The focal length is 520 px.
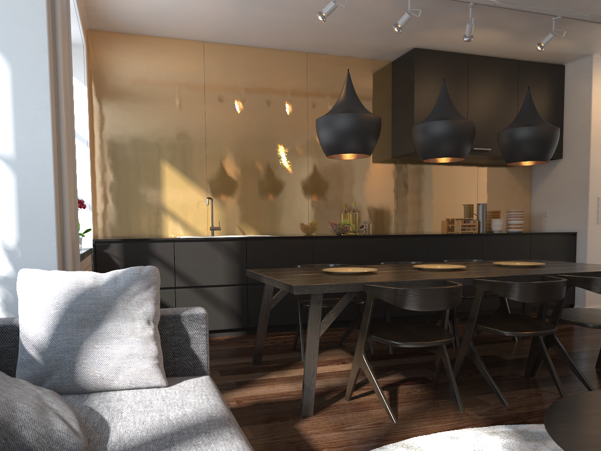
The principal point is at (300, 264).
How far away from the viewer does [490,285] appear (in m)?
2.85

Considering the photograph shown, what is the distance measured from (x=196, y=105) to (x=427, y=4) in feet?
7.52

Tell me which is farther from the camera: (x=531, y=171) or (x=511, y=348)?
(x=531, y=171)

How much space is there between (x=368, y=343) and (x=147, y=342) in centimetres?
246

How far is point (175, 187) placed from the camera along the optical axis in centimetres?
507

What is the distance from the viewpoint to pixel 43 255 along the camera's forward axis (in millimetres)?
2162

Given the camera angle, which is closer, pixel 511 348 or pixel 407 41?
pixel 511 348

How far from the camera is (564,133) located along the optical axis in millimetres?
5939

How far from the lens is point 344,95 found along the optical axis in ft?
10.5

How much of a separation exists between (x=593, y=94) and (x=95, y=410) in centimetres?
598

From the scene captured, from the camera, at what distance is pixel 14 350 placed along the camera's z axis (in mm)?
1795

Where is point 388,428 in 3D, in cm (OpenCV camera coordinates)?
(42, 79, 250)

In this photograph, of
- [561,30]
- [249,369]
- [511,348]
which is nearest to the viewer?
[249,369]

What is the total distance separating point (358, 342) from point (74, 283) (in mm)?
1527

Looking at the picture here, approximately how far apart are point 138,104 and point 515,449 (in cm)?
431

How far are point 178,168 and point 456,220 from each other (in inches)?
124

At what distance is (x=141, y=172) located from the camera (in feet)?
16.3

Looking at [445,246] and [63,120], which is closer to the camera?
[63,120]

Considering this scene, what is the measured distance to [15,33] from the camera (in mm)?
2079

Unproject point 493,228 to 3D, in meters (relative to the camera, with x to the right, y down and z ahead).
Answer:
(2.26, -0.42, 6.08)

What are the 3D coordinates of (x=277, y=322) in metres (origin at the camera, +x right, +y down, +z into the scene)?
(-0.21, 0.53, 4.76)

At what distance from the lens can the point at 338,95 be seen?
5554 millimetres

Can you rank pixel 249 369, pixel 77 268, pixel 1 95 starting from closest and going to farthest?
1. pixel 1 95
2. pixel 77 268
3. pixel 249 369
